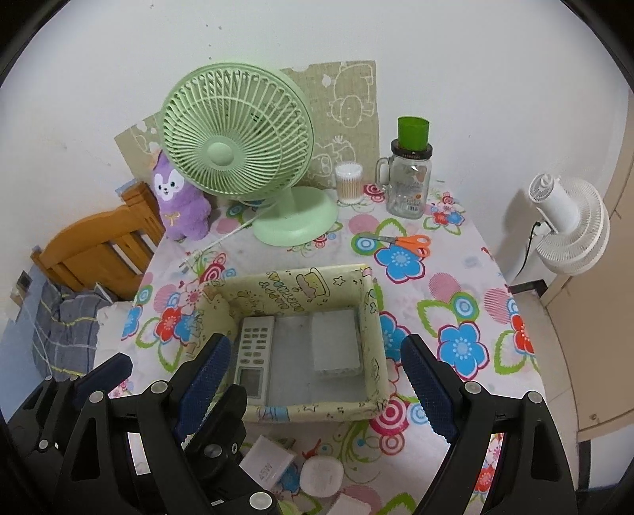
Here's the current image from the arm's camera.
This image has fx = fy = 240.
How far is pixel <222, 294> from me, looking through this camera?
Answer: 293 mm
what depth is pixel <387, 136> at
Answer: 445 mm
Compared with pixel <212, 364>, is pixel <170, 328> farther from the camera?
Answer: Yes
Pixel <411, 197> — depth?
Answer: 390 mm
